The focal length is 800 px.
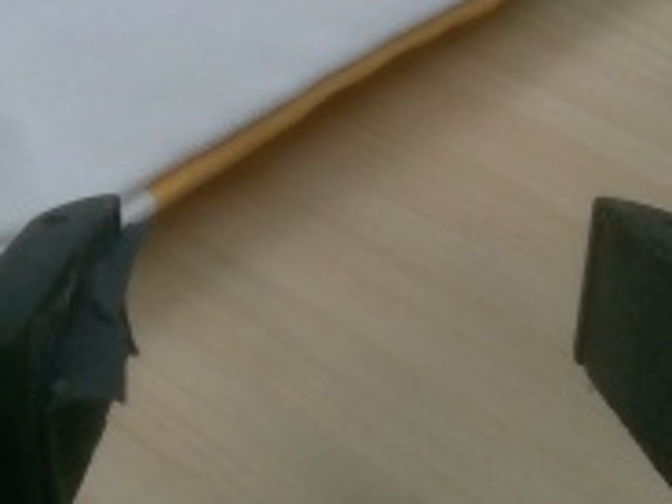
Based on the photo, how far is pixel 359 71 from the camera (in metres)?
0.192

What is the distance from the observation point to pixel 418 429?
0.532ft

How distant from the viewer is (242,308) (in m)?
0.171

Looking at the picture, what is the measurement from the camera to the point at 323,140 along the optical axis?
0.635 ft

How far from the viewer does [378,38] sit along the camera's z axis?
0.637ft

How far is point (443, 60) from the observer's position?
208 mm

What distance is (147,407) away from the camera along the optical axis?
0.522 feet

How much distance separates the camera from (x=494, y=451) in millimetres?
161
